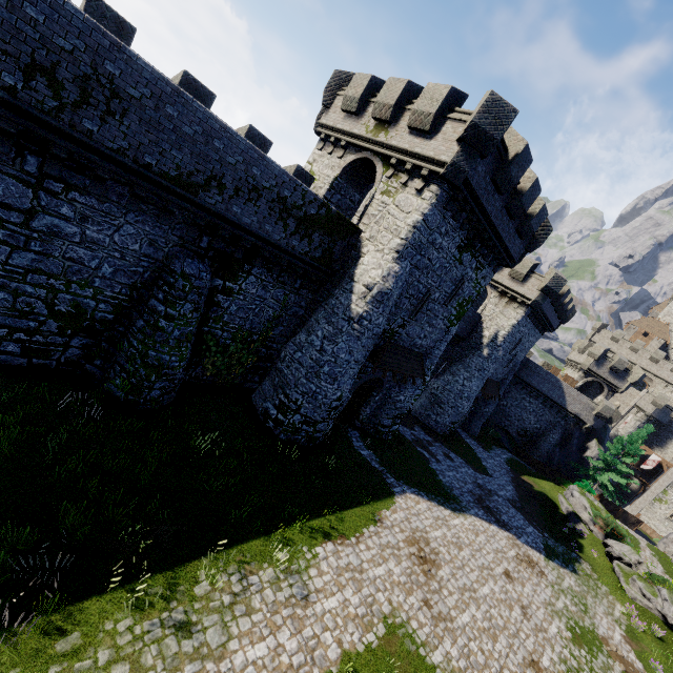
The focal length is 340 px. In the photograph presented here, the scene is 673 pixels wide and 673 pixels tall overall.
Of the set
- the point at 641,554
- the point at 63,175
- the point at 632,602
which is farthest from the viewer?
the point at 641,554

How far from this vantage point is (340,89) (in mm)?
18859

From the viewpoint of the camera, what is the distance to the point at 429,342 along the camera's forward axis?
21.5 metres

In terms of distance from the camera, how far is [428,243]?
51.4 ft

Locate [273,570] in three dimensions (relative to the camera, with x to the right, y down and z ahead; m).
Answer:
(-1.87, 7.00, 10.06)

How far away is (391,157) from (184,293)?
11.2 meters

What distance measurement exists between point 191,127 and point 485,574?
70.7 feet

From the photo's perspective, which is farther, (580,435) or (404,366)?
(580,435)

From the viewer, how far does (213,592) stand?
8.64 meters

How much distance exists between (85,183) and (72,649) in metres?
11.1

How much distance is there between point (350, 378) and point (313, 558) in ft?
25.3

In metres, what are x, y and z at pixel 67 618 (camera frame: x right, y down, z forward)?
(-5.39, 5.66, 6.75)

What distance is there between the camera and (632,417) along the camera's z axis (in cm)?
5284

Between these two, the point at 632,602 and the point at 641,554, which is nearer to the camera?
the point at 632,602

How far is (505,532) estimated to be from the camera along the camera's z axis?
820 inches

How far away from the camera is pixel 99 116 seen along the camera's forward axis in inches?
345

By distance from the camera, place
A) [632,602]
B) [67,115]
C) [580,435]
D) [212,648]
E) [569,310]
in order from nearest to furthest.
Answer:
[212,648], [67,115], [632,602], [569,310], [580,435]

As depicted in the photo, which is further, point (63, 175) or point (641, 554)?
point (641, 554)

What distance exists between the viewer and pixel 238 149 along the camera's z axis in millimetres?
11141

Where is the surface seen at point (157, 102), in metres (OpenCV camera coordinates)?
(-4.95, -6.45, 9.28)

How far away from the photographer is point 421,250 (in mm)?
15641

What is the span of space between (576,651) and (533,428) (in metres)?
32.4

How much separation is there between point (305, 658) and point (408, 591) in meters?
5.20
